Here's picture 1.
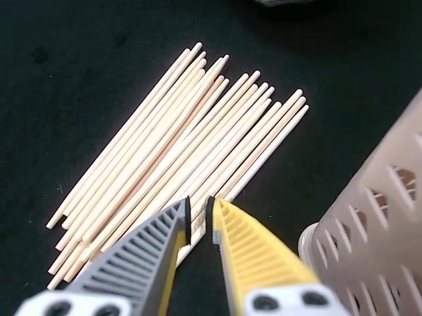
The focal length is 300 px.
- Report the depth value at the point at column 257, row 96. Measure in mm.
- 256 mm
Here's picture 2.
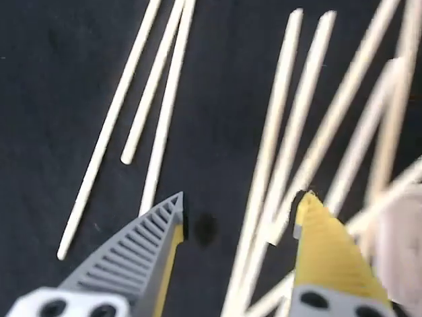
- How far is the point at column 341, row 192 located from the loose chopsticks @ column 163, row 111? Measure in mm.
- 119 mm
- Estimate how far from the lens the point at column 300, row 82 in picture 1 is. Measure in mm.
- 268 mm
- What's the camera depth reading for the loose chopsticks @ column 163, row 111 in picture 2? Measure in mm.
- 189 mm
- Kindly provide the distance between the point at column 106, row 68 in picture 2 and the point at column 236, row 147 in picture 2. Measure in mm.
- 96 mm
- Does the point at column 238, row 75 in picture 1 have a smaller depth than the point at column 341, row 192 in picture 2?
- No
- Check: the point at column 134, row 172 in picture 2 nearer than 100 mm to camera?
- No
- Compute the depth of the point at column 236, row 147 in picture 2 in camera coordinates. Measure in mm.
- 189 mm
